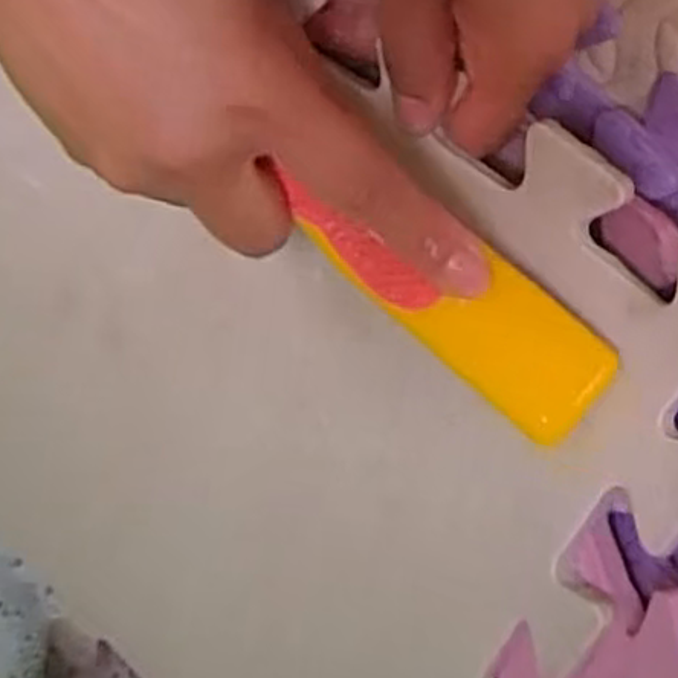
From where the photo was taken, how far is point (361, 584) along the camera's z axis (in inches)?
14.65

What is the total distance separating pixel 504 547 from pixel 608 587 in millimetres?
34

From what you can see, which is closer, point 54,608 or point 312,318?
point 312,318

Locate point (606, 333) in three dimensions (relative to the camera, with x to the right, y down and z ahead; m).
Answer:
(0.072, -0.002, 0.287)

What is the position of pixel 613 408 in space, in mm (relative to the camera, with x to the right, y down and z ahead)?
(74, 18, 290)

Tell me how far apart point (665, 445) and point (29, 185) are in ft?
0.807

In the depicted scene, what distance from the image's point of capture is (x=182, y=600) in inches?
17.09

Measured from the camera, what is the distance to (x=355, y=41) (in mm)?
324

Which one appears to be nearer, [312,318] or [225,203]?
[225,203]

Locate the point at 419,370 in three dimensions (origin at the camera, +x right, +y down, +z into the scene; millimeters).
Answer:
(25, 9, 334)

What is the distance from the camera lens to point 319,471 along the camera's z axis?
37.6 cm

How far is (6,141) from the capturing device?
38.7cm

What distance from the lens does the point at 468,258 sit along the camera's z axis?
0.941ft

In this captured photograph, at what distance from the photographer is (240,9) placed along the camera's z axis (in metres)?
0.262

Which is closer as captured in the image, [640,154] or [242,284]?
[640,154]

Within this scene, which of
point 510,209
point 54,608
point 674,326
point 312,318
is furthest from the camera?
point 54,608

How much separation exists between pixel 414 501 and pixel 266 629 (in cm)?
9.3

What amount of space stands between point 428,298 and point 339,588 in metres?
0.131

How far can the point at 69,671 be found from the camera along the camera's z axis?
1.490 ft

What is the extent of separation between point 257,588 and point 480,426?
128 mm

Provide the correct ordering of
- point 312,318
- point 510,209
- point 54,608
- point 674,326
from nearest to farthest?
point 674,326
point 510,209
point 312,318
point 54,608

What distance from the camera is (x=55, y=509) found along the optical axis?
45.9 centimetres

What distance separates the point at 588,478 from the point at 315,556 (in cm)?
12.3
